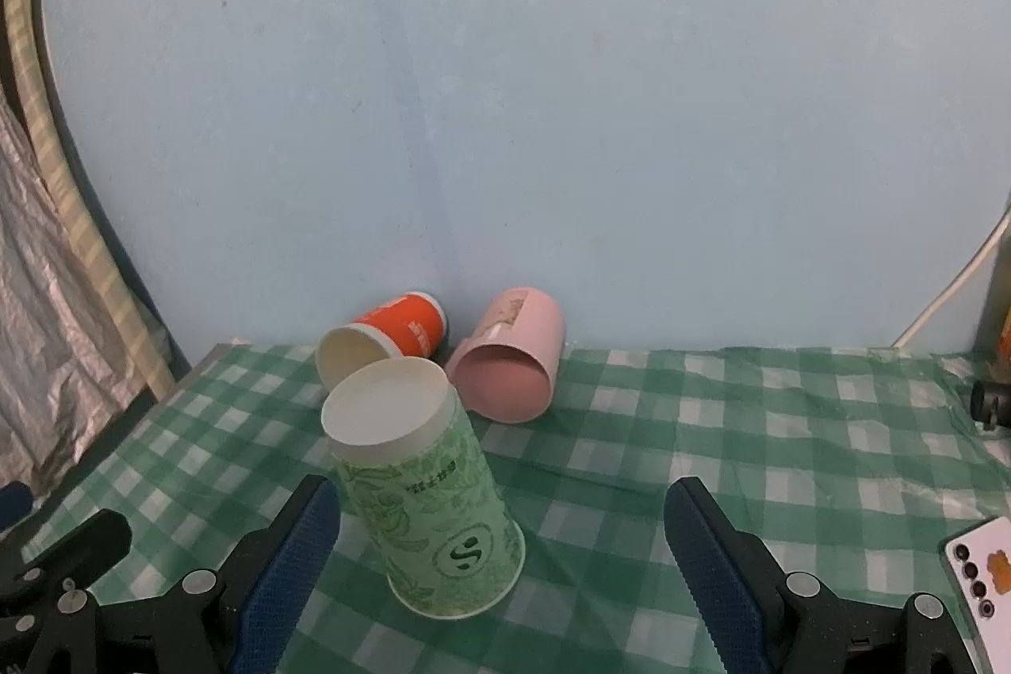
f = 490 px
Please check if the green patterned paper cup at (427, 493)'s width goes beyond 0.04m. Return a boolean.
true

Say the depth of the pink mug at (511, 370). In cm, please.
37.9

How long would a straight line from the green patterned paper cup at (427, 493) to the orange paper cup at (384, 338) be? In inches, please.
7.7

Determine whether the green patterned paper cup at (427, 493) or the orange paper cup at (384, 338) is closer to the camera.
green patterned paper cup

